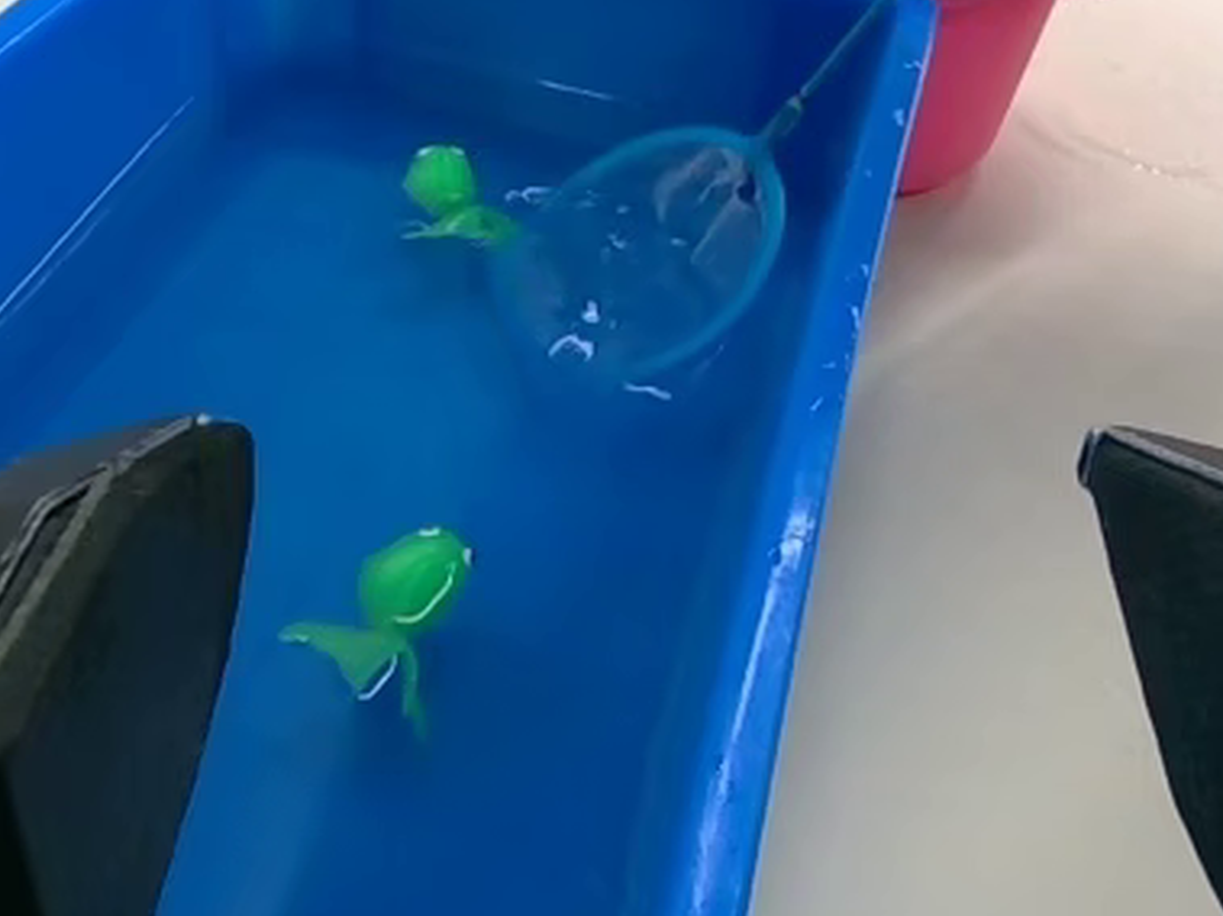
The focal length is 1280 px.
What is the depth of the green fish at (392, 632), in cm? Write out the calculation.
Physical span ≈ 3.2 cm
Edge pixels: (351, 686), (463, 544)
Span in the image = sqrt((463 - 351)^2 + (686 - 544)^2) = 181 px
Distance from the camera = focal length * physical span / span in the image = 1280 * 3.2 / 181 = 22.6 cm
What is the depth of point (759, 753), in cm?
14.9
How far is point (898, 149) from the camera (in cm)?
25.0
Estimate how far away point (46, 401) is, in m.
0.27
